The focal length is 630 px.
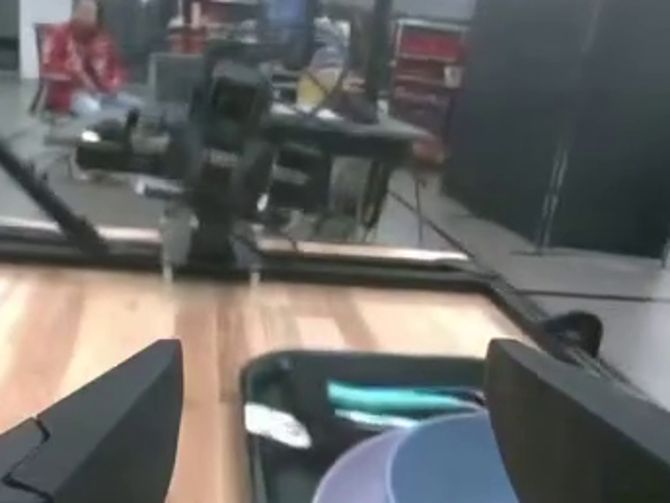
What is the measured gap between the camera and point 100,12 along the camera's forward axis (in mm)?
4268

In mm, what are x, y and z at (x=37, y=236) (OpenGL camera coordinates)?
(-373, 18, -761)

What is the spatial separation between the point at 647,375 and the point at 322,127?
222.0 centimetres

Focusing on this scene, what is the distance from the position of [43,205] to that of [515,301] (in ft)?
1.930

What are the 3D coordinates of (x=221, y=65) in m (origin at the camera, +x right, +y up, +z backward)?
(-0.114, 0.184, -0.621)

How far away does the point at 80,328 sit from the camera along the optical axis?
1.957ft

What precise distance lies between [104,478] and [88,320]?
0.589 metres

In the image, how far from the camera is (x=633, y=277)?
13.491 feet

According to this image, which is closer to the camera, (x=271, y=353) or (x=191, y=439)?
(x=191, y=439)

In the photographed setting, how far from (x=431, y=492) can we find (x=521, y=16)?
4.644 meters

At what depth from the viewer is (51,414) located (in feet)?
0.237

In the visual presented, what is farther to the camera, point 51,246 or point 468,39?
point 468,39

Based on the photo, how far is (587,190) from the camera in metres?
4.327

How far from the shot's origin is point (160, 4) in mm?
4227

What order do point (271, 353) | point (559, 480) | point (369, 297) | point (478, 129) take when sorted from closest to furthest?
point (559, 480) < point (271, 353) < point (369, 297) < point (478, 129)

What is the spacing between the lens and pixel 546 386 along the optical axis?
3.53 inches

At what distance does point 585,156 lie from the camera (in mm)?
4246

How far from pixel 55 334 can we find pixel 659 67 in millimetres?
4265

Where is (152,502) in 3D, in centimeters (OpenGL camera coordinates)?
(-2.6, -3.5, -8.7)

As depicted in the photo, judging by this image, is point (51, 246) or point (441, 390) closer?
point (441, 390)

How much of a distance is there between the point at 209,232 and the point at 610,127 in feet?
12.959

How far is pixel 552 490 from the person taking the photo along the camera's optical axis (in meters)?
0.089

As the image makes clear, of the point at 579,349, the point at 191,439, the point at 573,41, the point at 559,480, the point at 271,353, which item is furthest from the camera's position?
the point at 573,41
